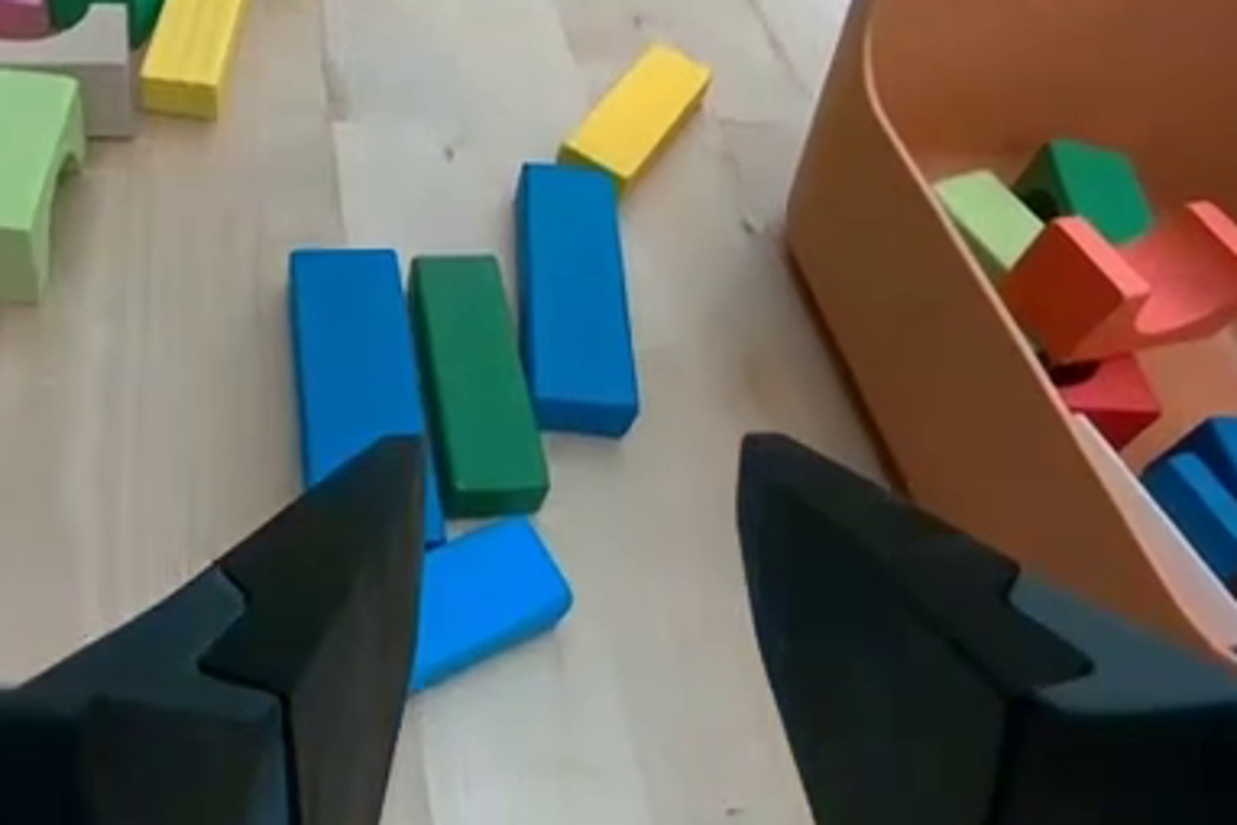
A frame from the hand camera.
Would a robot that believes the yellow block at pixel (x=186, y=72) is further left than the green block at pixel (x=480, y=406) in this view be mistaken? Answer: No
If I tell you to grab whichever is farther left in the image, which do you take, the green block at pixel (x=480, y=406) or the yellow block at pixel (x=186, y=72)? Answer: The yellow block
